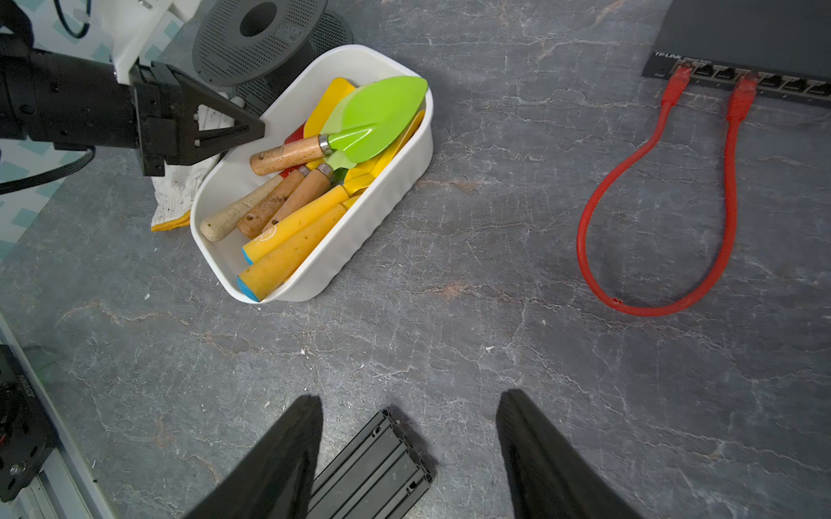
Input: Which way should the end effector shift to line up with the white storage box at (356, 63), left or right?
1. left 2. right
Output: 1.
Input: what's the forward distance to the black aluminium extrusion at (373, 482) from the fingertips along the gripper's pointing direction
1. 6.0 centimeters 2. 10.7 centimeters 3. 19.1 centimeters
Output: 1.
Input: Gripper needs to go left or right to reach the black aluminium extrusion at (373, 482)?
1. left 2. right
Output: 1.
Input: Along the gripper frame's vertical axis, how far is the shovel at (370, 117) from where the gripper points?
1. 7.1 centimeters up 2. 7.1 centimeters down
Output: 1.
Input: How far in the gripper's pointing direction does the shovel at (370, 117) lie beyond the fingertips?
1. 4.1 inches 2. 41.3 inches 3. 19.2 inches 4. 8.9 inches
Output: 4.
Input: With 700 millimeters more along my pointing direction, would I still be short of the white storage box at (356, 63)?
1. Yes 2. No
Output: 2.
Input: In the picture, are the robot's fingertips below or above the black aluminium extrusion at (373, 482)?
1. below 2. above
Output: 2.
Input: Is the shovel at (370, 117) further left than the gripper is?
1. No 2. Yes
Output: 2.
